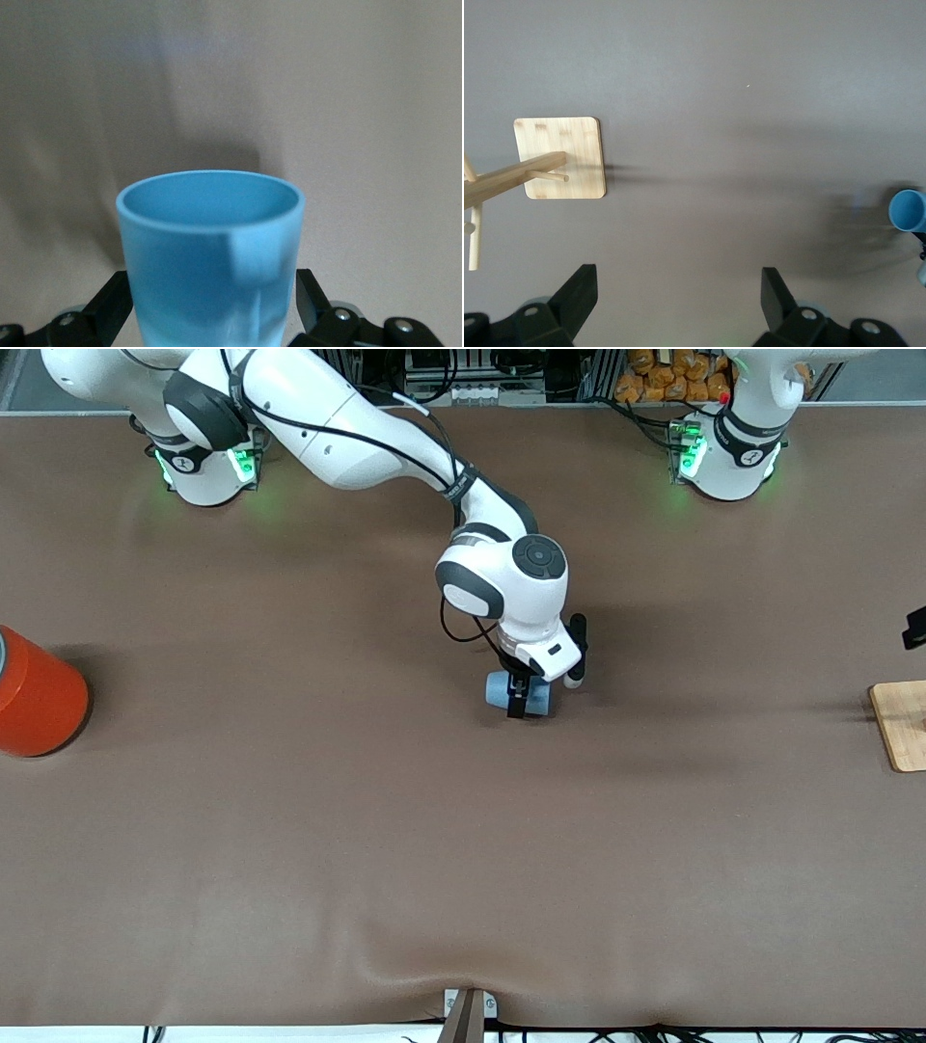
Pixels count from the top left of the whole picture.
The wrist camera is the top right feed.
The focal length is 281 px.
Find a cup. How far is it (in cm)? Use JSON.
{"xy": [906, 210], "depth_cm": 53.1}
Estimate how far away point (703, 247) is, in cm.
59.9
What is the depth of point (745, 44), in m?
0.492
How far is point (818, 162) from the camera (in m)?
0.545
